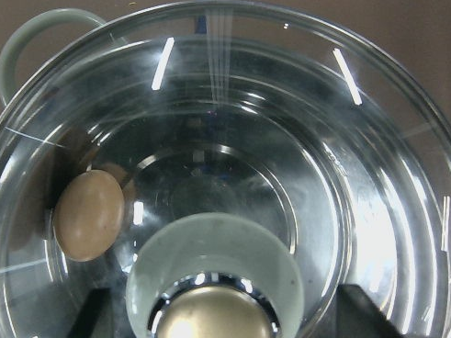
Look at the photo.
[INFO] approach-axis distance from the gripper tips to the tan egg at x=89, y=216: 9.9cm
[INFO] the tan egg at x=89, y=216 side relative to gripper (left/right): left
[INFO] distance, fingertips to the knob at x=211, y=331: 1.1cm
